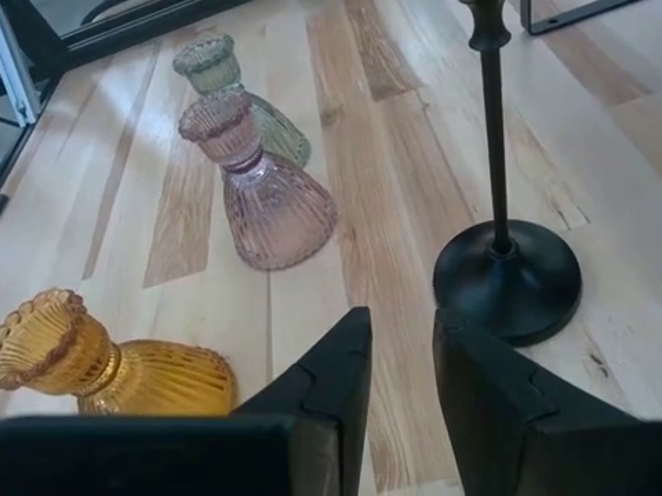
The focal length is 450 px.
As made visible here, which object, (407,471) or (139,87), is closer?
(407,471)

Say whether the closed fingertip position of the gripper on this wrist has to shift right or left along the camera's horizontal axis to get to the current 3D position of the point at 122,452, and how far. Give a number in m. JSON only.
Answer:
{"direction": "left", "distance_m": 0.034}

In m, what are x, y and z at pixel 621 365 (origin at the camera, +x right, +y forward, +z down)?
(0.120, 0.177, 0.049)

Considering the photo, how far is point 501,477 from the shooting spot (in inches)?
2.60

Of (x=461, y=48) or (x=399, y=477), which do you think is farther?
(x=461, y=48)

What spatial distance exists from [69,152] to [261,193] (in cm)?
30.1

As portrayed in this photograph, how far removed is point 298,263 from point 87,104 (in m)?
0.385

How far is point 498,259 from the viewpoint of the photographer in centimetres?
20.0

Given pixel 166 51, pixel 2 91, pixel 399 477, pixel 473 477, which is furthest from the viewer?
pixel 2 91

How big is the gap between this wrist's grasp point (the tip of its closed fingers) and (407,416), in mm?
104

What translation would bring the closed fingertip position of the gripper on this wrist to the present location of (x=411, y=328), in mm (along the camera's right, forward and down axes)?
(22, 112, 21)

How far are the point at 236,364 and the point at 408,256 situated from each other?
0.357ft

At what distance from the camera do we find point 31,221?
15.62 inches

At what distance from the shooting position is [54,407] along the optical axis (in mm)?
264

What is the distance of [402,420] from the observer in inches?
7.66

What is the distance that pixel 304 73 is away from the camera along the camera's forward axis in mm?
404

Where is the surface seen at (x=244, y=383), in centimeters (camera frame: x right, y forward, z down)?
(-4.3, 23.2, 6.9)

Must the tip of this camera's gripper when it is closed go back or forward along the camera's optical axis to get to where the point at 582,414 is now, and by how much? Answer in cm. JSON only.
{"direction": "back", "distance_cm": 5.0}

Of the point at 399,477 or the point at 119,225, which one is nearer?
the point at 399,477

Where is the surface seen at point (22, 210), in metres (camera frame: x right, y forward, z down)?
(-0.270, 0.412, -0.033)

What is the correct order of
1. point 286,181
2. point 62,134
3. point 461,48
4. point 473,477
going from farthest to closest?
point 62,134 → point 461,48 → point 286,181 → point 473,477

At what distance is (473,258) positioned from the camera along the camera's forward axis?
0.211 m

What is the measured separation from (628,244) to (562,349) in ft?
0.214

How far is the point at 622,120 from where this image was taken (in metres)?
0.254

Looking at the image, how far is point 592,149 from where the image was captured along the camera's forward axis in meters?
0.249

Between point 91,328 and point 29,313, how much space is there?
0.078ft

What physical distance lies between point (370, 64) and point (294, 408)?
1.203 ft
